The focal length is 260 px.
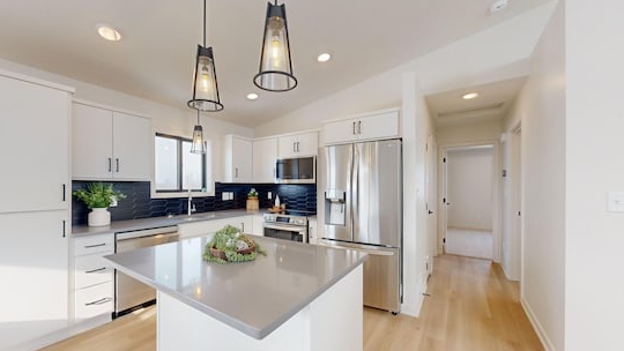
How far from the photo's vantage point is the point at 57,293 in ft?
6.70

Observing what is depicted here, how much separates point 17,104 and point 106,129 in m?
0.72

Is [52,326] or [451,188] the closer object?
[52,326]

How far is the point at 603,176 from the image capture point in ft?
5.80

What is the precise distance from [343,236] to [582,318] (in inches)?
74.2

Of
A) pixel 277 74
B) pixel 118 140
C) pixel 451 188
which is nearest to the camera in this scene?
pixel 277 74

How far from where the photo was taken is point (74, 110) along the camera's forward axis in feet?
7.82

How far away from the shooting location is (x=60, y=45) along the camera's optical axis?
2071 millimetres

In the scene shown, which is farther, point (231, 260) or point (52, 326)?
point (52, 326)

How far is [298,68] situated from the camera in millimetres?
3086

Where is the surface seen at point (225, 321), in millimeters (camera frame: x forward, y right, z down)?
(840, -295, 497)

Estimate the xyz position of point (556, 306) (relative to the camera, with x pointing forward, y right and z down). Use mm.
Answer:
(1996, 1822, 989)

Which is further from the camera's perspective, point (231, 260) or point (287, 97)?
point (287, 97)

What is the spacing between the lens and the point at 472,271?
161 inches

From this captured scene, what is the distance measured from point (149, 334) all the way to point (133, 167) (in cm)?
175

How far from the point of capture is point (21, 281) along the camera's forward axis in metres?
1.88

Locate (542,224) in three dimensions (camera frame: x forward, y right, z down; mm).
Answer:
(2353, 2001, 436)

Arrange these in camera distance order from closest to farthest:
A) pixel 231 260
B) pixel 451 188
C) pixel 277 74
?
1. pixel 277 74
2. pixel 231 260
3. pixel 451 188

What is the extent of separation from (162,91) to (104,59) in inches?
29.0

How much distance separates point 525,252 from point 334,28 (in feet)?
10.2

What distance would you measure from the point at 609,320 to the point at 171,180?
14.5 ft

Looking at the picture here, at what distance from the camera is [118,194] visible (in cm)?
284

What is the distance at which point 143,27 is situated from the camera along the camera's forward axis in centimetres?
206
